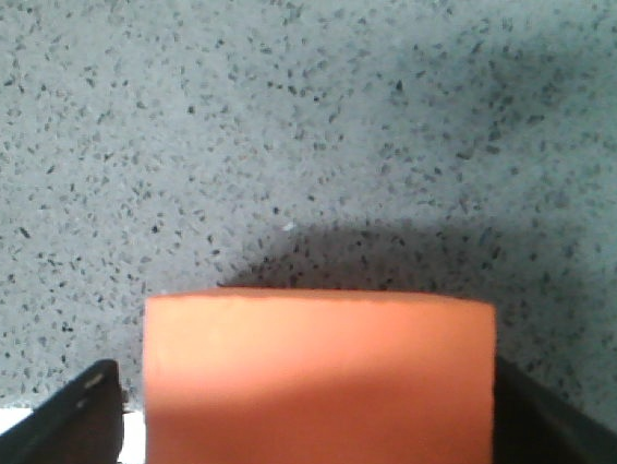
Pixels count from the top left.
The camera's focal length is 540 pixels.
The gap from the gripper tips to the orange cube is around 2.8 cm.
